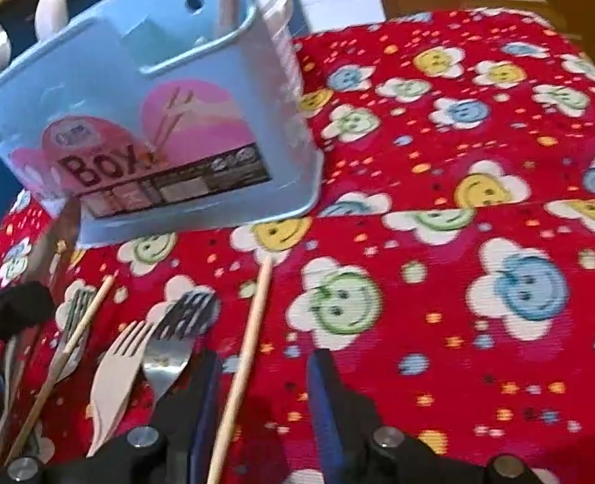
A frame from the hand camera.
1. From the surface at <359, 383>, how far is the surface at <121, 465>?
about 3.7 in
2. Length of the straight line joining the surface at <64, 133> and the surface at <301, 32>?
about 52.8 in
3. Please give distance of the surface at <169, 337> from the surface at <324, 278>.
about 2.8 in
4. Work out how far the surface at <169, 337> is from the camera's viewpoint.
about 6.6 in
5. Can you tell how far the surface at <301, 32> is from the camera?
about 51.9 in
